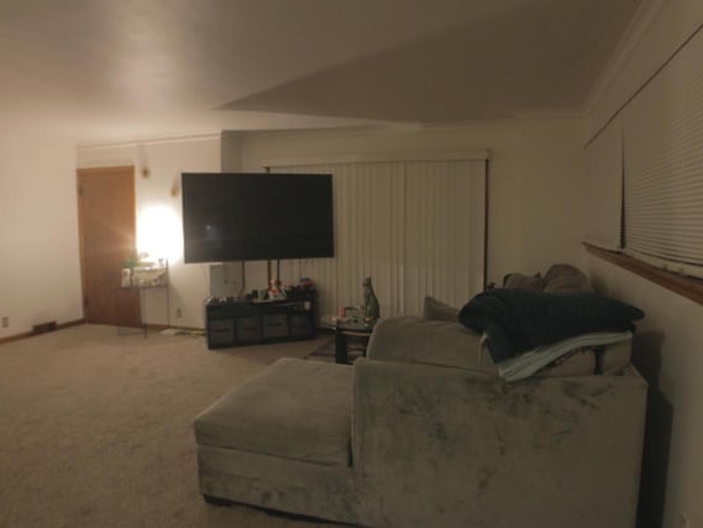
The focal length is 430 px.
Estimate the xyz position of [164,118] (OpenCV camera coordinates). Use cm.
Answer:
(-175, -137, 403)

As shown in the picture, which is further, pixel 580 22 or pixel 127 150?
pixel 127 150

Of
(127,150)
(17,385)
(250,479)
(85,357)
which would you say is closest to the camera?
(250,479)

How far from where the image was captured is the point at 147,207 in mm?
5140

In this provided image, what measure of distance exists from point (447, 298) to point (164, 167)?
3587 mm

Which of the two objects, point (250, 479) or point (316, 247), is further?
point (316, 247)

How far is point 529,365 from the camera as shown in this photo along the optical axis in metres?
1.54

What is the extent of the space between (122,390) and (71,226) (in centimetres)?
311

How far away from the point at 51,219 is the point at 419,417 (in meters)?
5.48

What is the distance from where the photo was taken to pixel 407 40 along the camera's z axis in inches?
90.7

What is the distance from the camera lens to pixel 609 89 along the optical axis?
2.92 m

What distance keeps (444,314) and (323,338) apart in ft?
9.58

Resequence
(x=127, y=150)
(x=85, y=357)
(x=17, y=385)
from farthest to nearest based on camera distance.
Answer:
1. (x=127, y=150)
2. (x=85, y=357)
3. (x=17, y=385)

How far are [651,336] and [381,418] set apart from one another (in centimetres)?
122

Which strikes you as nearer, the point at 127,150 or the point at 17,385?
the point at 17,385

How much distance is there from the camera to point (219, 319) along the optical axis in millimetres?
4494

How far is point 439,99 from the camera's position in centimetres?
353

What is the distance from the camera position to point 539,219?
4086 mm

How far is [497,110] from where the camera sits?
155 inches

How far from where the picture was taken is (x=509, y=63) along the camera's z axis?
2732mm

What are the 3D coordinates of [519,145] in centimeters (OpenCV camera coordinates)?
(169, -119, 436)

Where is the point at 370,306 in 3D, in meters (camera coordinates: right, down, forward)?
(0.15, 0.35, 3.64)

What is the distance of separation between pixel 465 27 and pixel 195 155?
3614mm
